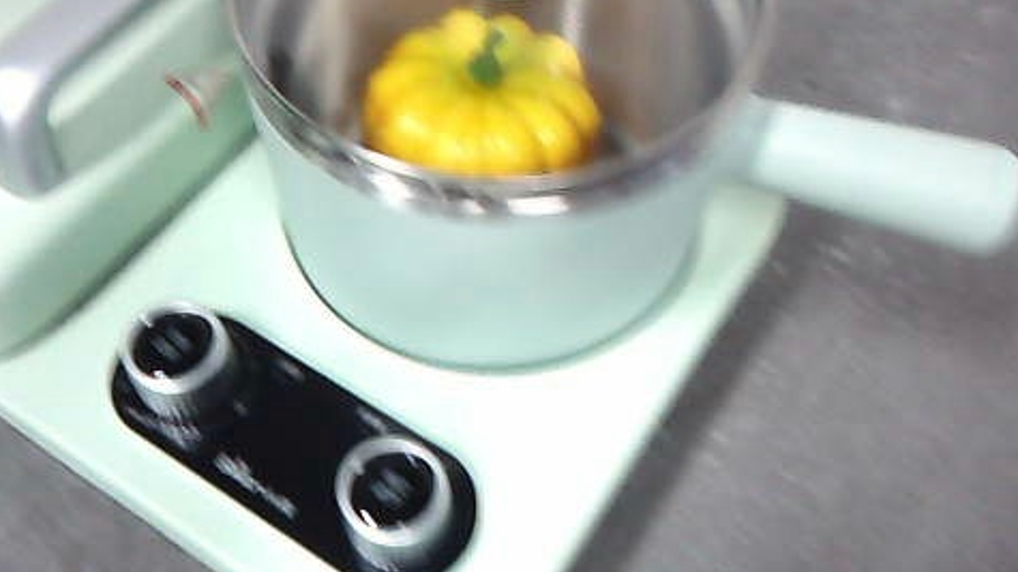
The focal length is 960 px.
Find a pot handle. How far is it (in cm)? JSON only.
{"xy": [956, 191], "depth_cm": 28.1}
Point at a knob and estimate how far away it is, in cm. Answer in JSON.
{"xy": [178, 358], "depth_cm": 30.2}
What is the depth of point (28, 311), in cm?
31.7
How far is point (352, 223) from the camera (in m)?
0.28
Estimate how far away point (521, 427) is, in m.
0.31
